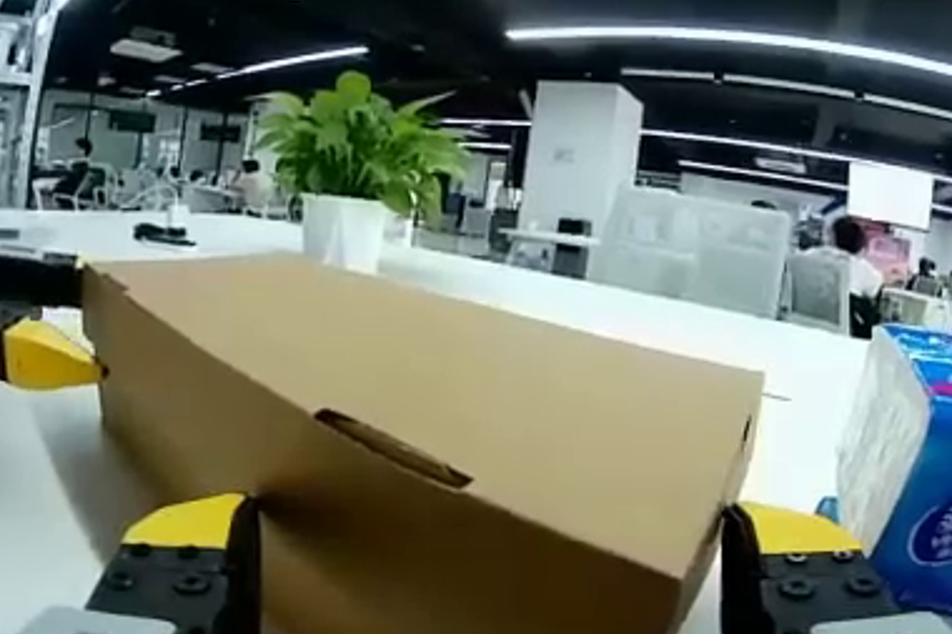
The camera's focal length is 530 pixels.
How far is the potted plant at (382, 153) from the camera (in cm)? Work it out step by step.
Physical span ≈ 26.0 cm
Endpoints: (298, 194), (439, 127)
Span in the image = √((439 − 298)² + (194 − 127)²) = 156 px
Distance from the camera = focal length × physical span ÷ span in the image = 530 × 26.0 ÷ 156 = 88.3 cm
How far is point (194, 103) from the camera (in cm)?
508.7
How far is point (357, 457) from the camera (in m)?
0.096
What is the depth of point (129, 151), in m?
4.831
